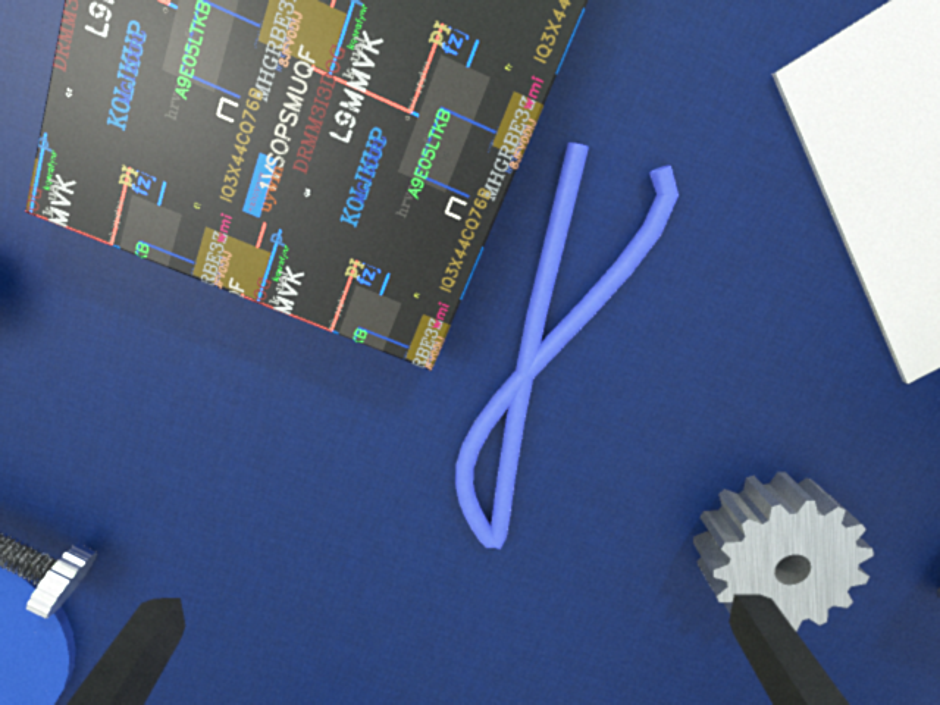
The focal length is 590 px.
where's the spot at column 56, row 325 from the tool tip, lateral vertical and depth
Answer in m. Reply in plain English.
Relative to the jaws and in their own frame, the spot at column 56, row 325 is 0.129 m to the left, 0.014 m up and 0.111 m forward.
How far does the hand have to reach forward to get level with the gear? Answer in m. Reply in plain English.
Projected onto the approach axis, the distance from the fingertips to the gear comes to 0.089 m.
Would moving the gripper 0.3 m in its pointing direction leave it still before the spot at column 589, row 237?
no
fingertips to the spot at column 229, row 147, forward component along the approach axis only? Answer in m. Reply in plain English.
In the pointing direction, the distance still to close between the jaws and the spot at column 229, row 147 is 0.090 m.
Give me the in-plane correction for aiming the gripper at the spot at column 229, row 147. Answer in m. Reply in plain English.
Before approaching the spot at column 229, row 147, the arm must first move 0.059 m to the left and 0.068 m up.
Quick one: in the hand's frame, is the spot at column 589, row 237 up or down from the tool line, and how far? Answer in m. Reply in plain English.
Measured in the wrist cam image, the spot at column 589, row 237's vertical distance from the end effector's aim line is 0.042 m up.
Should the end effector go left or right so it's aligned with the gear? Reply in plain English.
In the photo, the gear is found to the right of the gripper.
